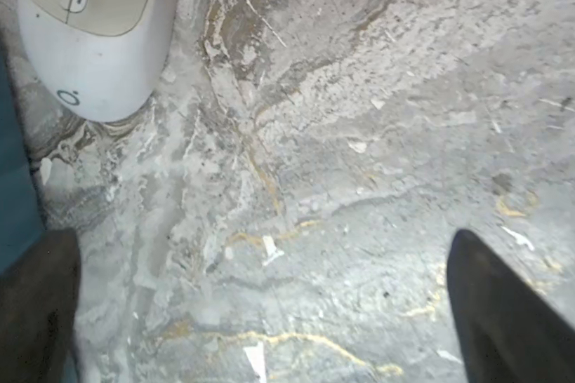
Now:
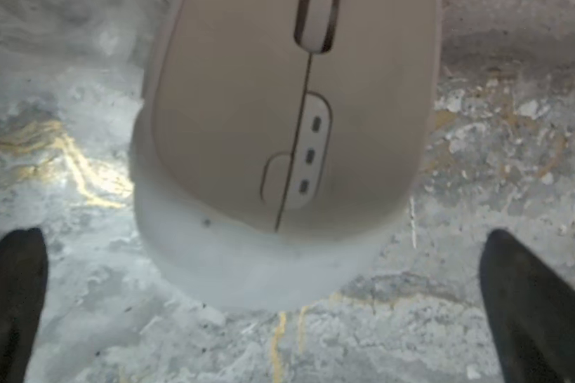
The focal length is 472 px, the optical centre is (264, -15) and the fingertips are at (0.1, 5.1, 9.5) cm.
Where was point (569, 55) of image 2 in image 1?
out of view
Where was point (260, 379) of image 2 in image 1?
[262, 194]
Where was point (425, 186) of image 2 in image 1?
[265, 6]
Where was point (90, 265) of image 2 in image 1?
[135, 179]
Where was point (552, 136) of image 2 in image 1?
out of view
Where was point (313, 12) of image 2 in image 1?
out of view
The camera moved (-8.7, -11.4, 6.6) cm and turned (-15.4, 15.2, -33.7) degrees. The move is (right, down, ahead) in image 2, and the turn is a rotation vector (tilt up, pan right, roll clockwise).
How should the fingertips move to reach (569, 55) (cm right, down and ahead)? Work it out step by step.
In image 1: out of view, so can't triangulate
Estimated depth ≈ 12.6 cm
Right of the camera ≈ 8.2 cm
Down from the camera ≈ 1.7 cm
From the fingertips = (right, down, depth) - fingertips = (8.2, 1.7, 12.6) - (0.1, 5.1, 9.5) = (8.1, -3.4, 3.1) cm
Is that point where the fingertips would close? no
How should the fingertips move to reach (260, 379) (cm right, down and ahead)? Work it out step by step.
In image 1: (262, 194)
Lens distortion: small
Without the rotation = (262, 194) rotated by (15.4, -15.2, 33.7) degrees = (64, -1)
Parallax in y = -1 - 379 = -380 px
Pixels from centre = -1 - (-15) = 14 px
Depth = (focal length · move down - pixels from centre · move ahead) / parallax = (472 · (-11.4) - 14 · 6.6) / (-380) = (-5380.8 - 92.4) / (-380) = -5473.2 / (-380) = 14.4 cm
Right of the camera ≈ -0.1 cm
Down from the camera ≈ 11.2 cm
From the fingertips = (right, down, depth) - fingertips = (-0.1, 11.2, 14.4) - (0.1, 5.1, 9.5) = (-0.2, 6.1, 4.9) cm
Is that point where the fingertips would close? no
